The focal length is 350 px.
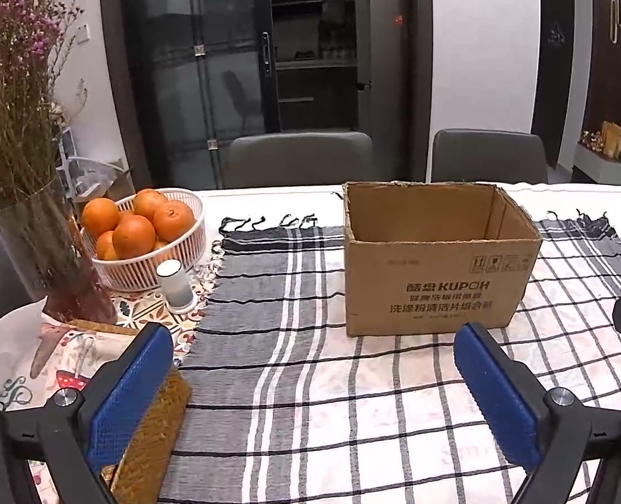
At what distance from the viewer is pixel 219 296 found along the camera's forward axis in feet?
1.68

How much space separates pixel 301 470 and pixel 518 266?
328 mm

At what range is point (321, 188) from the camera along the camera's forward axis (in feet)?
2.64

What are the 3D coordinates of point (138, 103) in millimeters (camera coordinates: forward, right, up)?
(1560, -934, 785)

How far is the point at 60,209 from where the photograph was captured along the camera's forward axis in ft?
1.15

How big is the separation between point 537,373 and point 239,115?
1654mm

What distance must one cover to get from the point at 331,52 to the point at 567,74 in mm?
2413

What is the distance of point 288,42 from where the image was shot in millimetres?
3154

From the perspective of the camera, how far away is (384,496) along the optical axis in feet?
0.88

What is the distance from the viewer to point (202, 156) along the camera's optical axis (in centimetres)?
175.3

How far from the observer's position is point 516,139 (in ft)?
2.65

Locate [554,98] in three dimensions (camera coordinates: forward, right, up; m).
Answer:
(2.436, 2.335, 1.417)

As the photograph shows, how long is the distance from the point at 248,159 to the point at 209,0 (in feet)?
3.59

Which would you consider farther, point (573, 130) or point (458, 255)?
point (573, 130)

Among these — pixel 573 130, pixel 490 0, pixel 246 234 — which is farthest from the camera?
pixel 573 130

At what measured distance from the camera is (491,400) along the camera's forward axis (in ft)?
0.27
